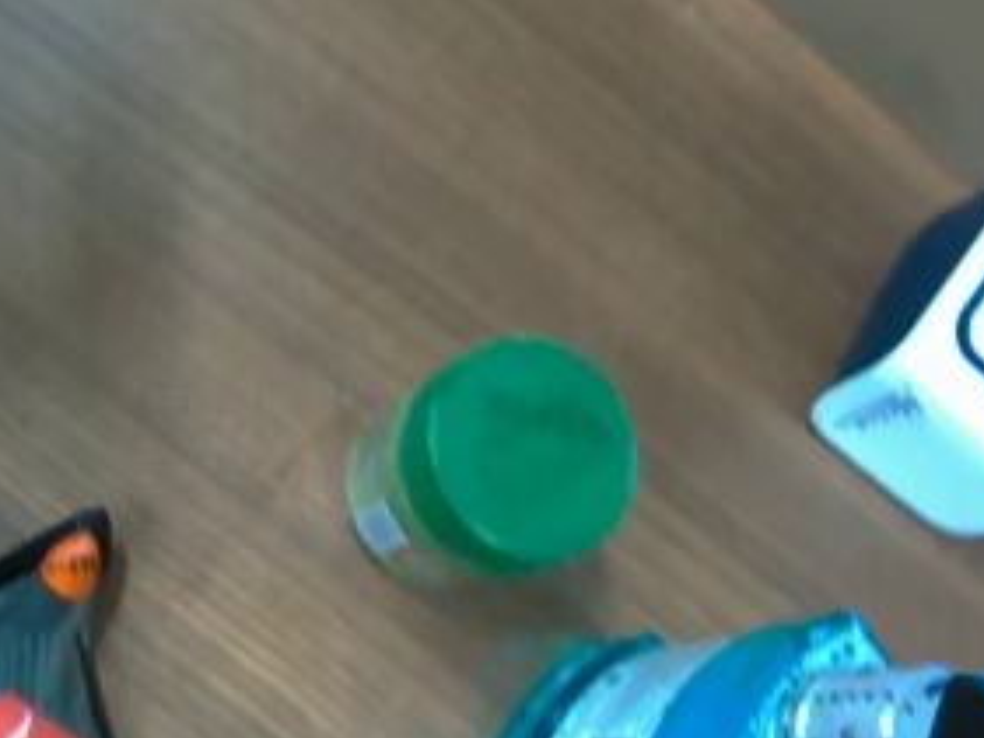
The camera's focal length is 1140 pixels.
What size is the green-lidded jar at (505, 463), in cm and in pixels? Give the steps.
True size ≈ 9.4 cm
Edge pixels: (360, 536), (620, 407)
Size in pixels = √((620 - 360)² + (536 - 407)²) = 290 px
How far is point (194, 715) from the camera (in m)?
0.356
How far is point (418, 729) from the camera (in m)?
0.375
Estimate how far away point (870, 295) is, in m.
0.490
